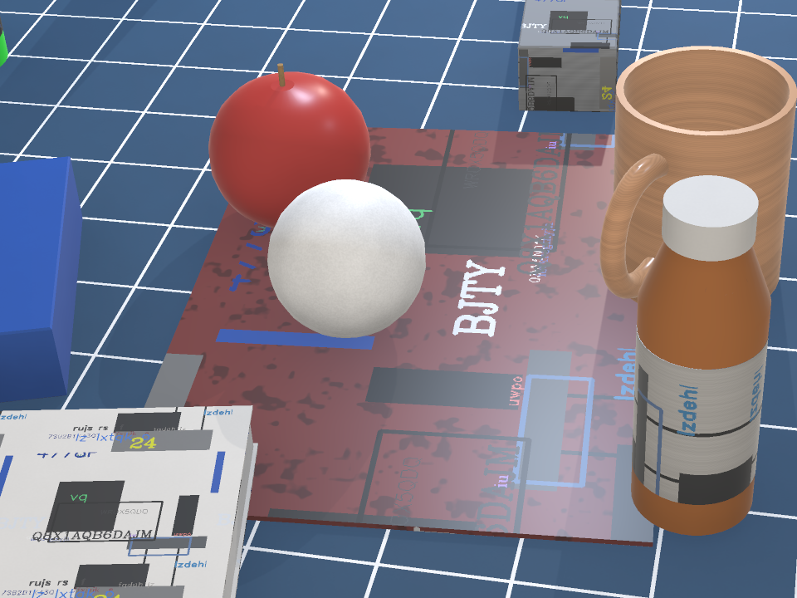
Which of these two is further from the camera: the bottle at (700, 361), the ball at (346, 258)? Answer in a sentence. Given the bottle at (700, 361) and the ball at (346, 258), the farther one from the lens is the ball.
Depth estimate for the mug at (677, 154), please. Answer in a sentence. The mug at (677, 154) appears at a camera distance of 65.1cm.
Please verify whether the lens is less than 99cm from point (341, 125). Yes.
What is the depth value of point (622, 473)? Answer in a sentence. From the viewpoint of this photo, point (622, 473) is 62.3cm away.
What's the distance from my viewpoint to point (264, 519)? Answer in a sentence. From where the picture was taken, point (264, 519) is about 61.6cm away.
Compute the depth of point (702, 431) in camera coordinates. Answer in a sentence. From where the picture was taken, point (702, 431) is about 56.6cm away.
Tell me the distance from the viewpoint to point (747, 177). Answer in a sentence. The distance from the camera to point (747, 177) is 65.6cm.
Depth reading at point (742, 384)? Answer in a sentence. The estimated depth of point (742, 384) from the camera is 55.8cm.
